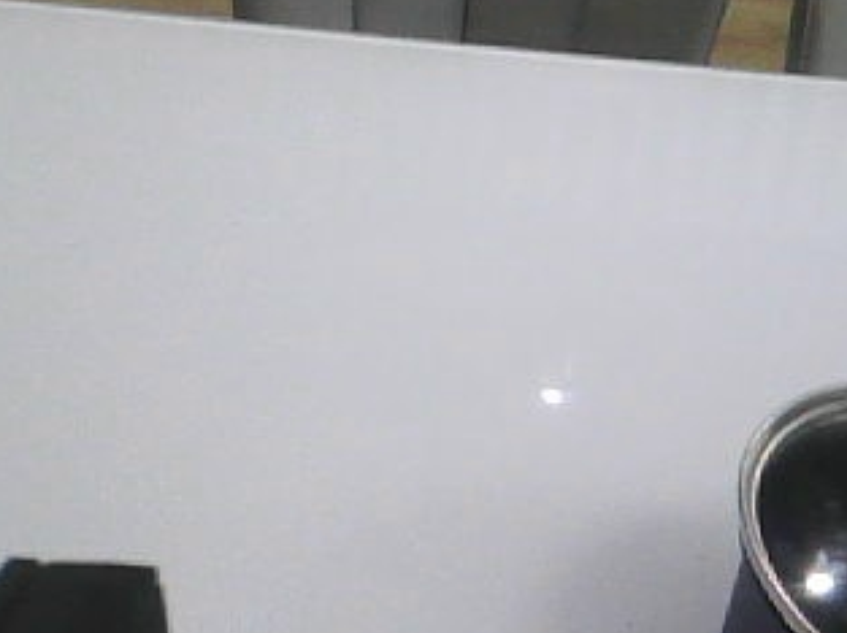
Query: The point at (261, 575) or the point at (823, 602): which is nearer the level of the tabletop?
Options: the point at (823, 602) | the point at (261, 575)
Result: the point at (261, 575)
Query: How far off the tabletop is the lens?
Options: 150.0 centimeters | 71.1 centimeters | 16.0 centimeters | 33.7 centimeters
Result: 33.7 centimeters
